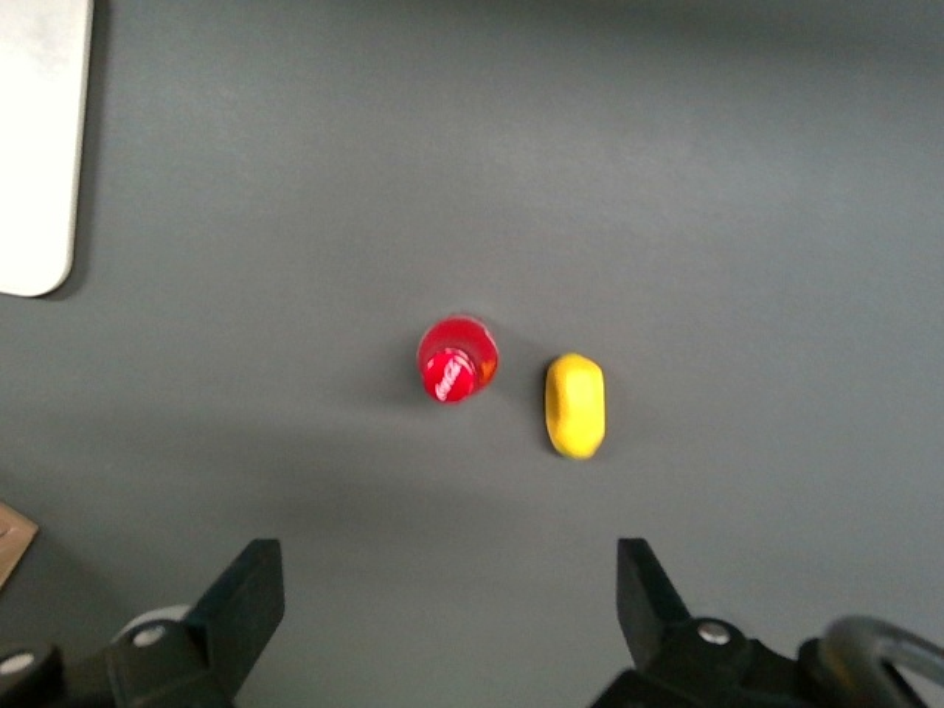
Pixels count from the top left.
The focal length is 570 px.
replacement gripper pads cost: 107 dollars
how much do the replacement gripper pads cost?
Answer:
107 dollars
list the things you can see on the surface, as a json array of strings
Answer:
["red bottle", "yellow object", "white flat object with a rounded corner", "brown object at the left edge"]
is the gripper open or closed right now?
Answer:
open
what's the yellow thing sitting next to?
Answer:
a red bottle
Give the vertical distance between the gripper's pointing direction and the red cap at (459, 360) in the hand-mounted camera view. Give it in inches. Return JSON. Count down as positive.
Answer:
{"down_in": -1.3}
